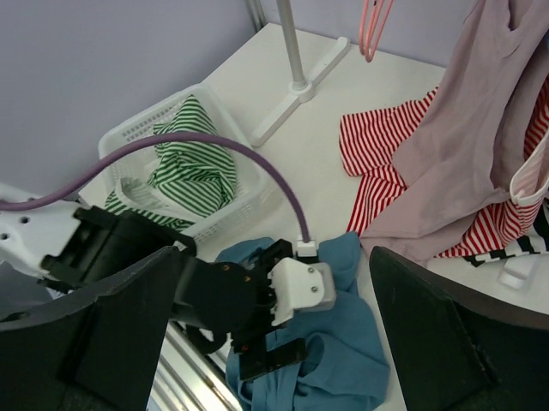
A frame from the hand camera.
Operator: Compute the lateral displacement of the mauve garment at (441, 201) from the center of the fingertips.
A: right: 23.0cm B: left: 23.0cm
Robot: A
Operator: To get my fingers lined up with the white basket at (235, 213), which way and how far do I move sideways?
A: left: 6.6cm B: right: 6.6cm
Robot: A
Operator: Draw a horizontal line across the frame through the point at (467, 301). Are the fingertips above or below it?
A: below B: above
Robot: B
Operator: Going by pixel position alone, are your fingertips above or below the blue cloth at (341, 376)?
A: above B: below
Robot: A
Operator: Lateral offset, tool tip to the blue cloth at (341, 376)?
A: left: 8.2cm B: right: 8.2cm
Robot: B
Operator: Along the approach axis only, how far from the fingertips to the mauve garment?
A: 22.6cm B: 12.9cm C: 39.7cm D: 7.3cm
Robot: A
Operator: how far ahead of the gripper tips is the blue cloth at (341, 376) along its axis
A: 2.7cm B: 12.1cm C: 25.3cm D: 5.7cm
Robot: A
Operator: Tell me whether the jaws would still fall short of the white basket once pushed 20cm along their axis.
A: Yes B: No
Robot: A
